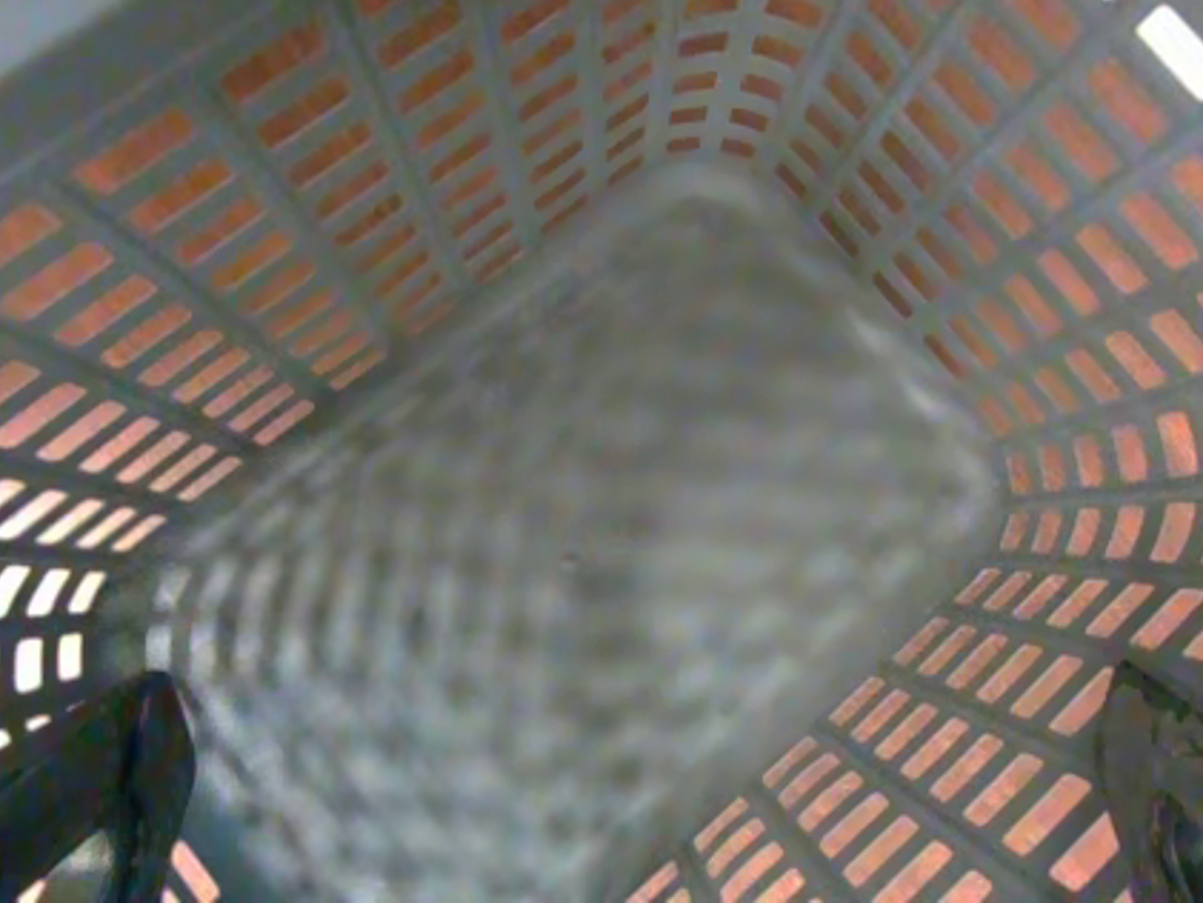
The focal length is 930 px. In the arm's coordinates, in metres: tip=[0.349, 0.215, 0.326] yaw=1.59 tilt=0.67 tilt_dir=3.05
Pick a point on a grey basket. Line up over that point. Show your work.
Grey basket: pixel (590, 161)
Where the gripper would land: (586, 620)
Gap right in the picture ≈ -0.003 m
Gap up in the picture ≈ 0.183 m
Picture right, in the arm's axes = (cos(yaw), sin(yaw)) = (cos(1.59), sin(1.59)) = (-0.019, 1.000)
Picture up, in the arm's axes = (-sin(yaw), cos(yaw)) = (-1.000, -0.019)
Move = gap right × picture right + gap up × picture up = -0.003 × (-0.019, 1.000) + 0.183 × (-1.000, -0.019) = (-0.183, -0.006) m
Target = tip + move = (0.349, 0.215) + (-0.183, -0.006) = (0.166, 0.209) m
Length of the move = √((-0.183)² + (-0.006)²) = 0.183 m
Lined up already (within 0.02 m)? 0.183 ≥ 0.02, so no
